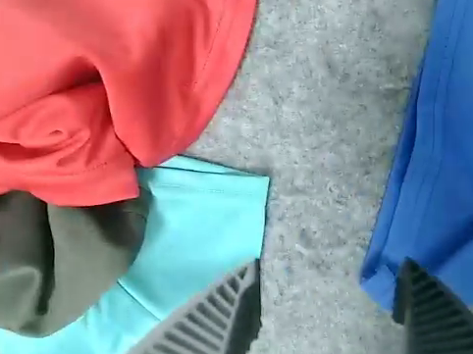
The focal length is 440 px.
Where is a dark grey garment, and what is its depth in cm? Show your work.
Pixel: (57, 258)
Edge pixels: (67, 323), (68, 207)
Apparent size = √((68 − 67)² + (323 − 207)²) = 116 px
Real size ≈ 6.3 cm
Depth = focal length × real size / apparent size = 440 × 6.3 / 116 = 23.9 cm
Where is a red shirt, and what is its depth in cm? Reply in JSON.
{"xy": [116, 57], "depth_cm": 18.9}
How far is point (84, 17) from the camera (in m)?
0.192
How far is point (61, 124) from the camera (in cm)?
19.0
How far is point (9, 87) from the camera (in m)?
0.175
